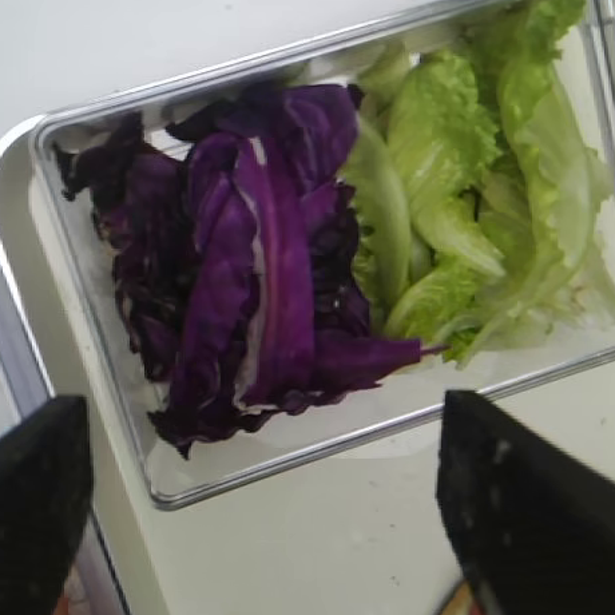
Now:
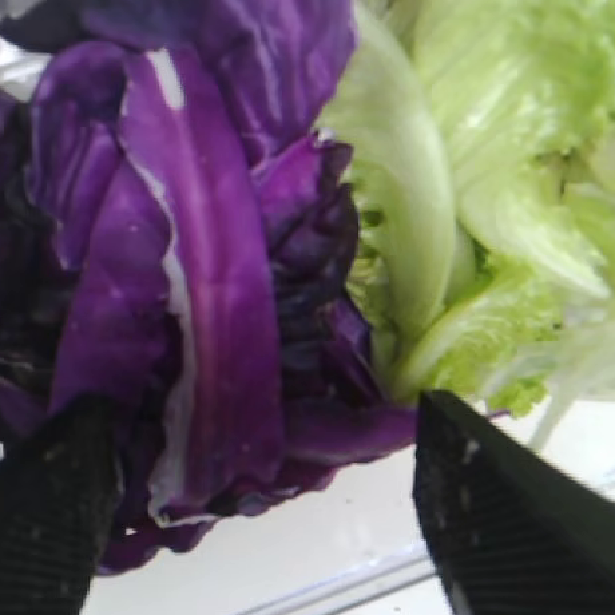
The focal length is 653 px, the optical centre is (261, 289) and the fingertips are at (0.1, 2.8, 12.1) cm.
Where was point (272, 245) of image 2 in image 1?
[309, 240]
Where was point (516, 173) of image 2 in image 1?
[445, 202]
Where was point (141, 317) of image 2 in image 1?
[237, 275]
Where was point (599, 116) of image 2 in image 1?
[480, 167]
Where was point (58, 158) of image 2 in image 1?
[199, 191]
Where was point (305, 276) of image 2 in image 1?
[328, 256]
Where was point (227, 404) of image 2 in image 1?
[283, 324]
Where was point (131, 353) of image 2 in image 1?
[231, 296]
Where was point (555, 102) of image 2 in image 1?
[461, 162]
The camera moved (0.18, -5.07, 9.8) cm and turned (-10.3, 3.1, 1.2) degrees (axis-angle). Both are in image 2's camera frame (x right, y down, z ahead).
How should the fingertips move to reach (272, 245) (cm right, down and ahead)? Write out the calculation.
Same point in image 1: (309, 240)
Lens distortion: small
With the camera's turn undone = (309, 240) rotated by (10.3, -3.1, -1.2) degrees = (272, 119)
Parallax in y = 119 - 245 = -126 px
Pixels from centre = 119 - 289 = -170 px
Depth = (focal length * move down - pixels from centre * move ahead) / parallax = (653 * (-5.07) - (-170) * 9.8) / (-126) = (-3310.71 - (-1666)) / (-126) = -1644.71 / (-126) = 13.1 cm
Right of the camera = (x - centre x) * depth / focal length = (272 - 261) * 13.1 / 653 = 0.2 cm
Down from the camera = (y - centre y) * depth / focal length = (245 - 289) * 13.1 / 653 = -0.9 cm
Offset = (right, down, depth) - fingertips = (0.2, -0.9, 13.1) - (0.1, 2.8, 12.1) = (0.1, -3.7, 1.0) cm
If I closed now, would that point be between the fingertips? no
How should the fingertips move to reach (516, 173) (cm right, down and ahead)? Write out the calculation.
Same point in image 1: (445, 202)
Lens distortion: small
With the camera's turn undone = (445, 202) rotated by (10.3, -3.1, -1.2) degrees = (411, 77)
Parallax in x = 411 - 516 = -105 px
Pixels from centre = 411 - 261 = 150 px
Depth = (focal length * move right - pixels from centre * move ahead) / parallax = (653 * 0.18 - 150 * 9.8) / (-105) = (117.54 - 1470) / (-105) = -1352.46 / (-105) = 12.9 cm
Right of the camera = (x - centre x) * depth / focal length = (516 - 261) * 12.9 / 653 = 5.0 cm
Down from the camera = (y - centre y) * depth / focal length = (173 - 289) * 12.9 / 653 = -2.3 cm
Offset = (right, down, depth) - fingertips = (5.0, -2.3, 12.9) - (0.1, 2.8, 12.1) = (4.9, -5.1, 0.8) cm
If I closed now, would that point be between the fingertips? no
